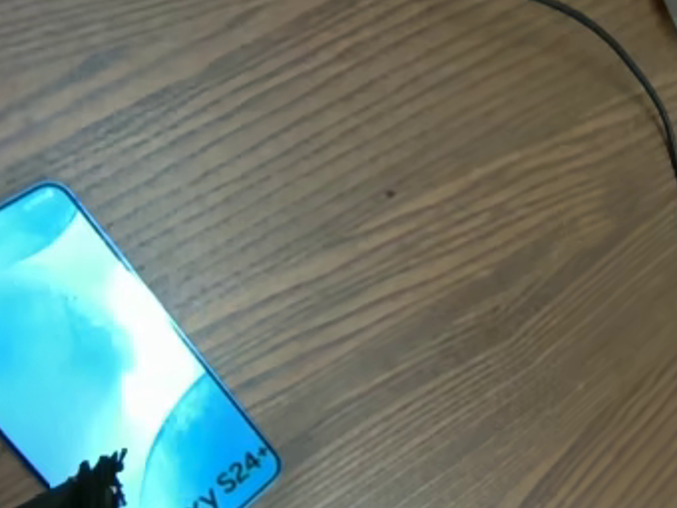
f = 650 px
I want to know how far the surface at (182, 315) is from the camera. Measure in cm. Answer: about 29.7 cm
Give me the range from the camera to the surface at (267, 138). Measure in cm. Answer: about 32.3 cm
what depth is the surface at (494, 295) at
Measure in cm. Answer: about 35.2 cm
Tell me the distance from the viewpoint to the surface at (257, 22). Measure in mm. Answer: about 330 mm
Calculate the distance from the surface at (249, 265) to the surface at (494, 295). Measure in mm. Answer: about 135 mm
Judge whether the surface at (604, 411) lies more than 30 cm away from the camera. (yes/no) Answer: yes
